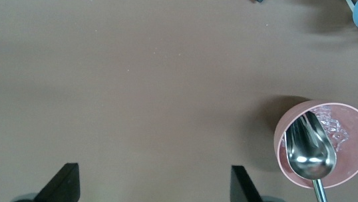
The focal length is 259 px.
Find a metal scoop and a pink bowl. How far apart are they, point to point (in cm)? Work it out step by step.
Metal scoop: at (310, 155), depth ≈ 54.2 cm
Pink bowl: at (357, 144), depth ≈ 55.4 cm
Gap in the image plane ≈ 11.2 cm
Depth gap = 55.4 - 54.2 = 1.2 cm
Straight-line distance = sqrt(gap in the image plane^2 + depth gap^2) = sqrt(11.2^2 + 1.2^2) = 11.3 cm
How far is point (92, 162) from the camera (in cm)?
62.9
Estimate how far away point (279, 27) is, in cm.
54.9
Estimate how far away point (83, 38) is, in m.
0.549
